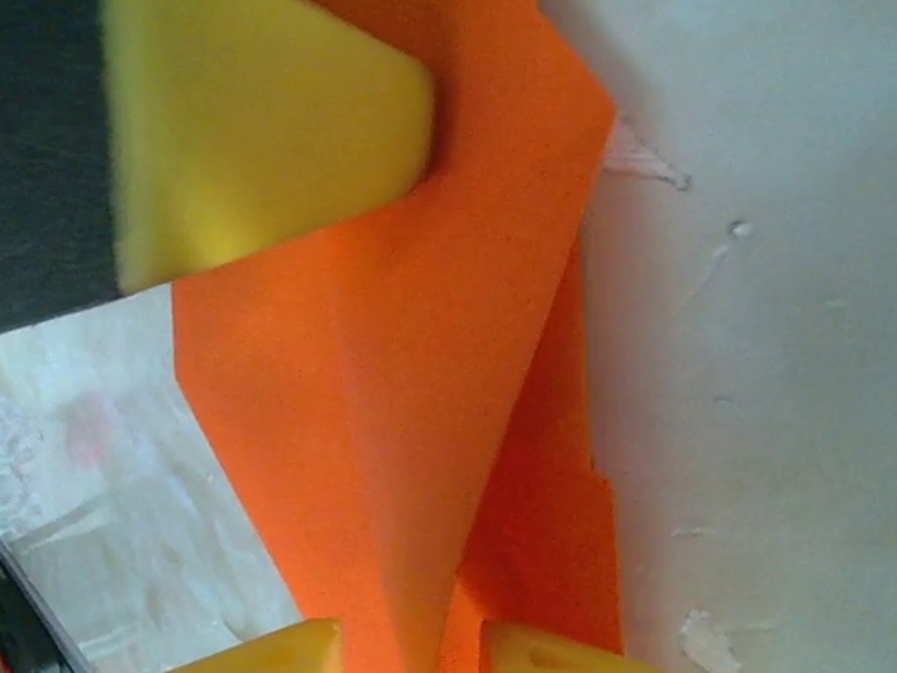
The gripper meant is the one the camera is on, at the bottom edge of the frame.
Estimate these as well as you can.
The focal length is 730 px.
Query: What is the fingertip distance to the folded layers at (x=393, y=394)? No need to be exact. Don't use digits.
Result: Four centimetres.
